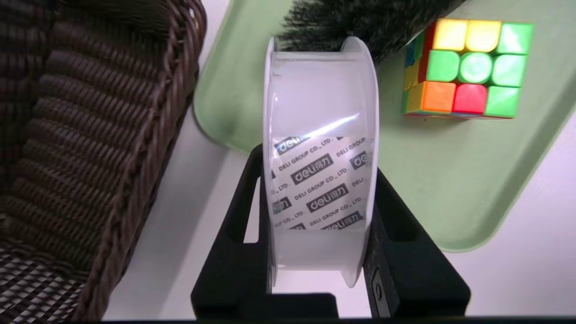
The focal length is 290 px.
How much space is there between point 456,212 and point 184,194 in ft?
0.785

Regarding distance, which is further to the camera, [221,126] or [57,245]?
[57,245]

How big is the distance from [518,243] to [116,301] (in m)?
0.380

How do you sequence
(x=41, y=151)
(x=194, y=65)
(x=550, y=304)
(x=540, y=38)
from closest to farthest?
(x=194, y=65) → (x=540, y=38) → (x=550, y=304) → (x=41, y=151)

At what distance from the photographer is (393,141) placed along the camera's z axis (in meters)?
0.237

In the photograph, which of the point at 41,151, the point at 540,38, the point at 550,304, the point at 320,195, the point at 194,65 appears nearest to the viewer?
the point at 320,195

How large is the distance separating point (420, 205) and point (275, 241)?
153 millimetres

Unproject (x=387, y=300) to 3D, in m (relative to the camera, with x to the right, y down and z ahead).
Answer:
(0.035, 0.048, 0.102)

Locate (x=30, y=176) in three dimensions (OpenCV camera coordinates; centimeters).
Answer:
(-24.3, 1.2, 27.1)

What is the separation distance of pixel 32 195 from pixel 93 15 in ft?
0.581

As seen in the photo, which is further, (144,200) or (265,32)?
(265,32)

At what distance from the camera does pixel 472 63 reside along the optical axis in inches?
6.76

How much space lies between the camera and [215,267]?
0.101 m

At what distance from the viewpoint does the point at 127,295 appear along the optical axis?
0.295 meters

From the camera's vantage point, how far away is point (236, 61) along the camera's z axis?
24.5cm

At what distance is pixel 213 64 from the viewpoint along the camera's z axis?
24.4 cm

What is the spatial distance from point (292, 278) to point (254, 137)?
13.4 centimetres

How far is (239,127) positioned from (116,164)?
118 mm

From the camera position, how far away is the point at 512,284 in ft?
0.791

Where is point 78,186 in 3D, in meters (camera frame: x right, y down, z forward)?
(-0.195, 0.021, 0.267)

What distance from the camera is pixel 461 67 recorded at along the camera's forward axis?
173 millimetres

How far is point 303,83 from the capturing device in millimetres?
134

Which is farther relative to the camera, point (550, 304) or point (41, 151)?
point (41, 151)
